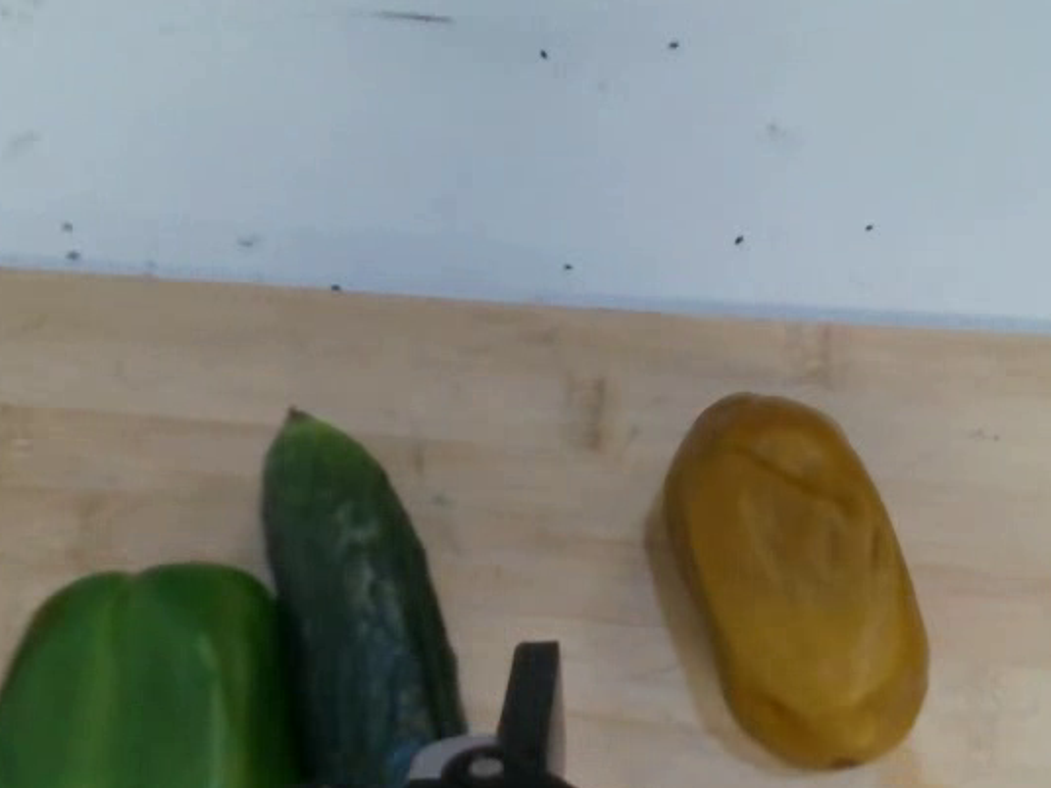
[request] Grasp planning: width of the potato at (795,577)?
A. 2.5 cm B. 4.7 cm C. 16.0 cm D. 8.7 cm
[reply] B.
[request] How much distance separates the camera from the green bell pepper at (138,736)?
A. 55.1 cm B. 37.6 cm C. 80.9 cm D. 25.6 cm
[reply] D.
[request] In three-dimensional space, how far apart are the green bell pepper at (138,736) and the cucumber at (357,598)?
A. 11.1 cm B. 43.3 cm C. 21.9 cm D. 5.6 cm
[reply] D.
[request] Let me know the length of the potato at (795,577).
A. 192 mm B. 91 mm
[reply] B.
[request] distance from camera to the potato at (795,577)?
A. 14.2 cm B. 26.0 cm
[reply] B.
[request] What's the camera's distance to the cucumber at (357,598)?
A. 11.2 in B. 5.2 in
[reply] A.
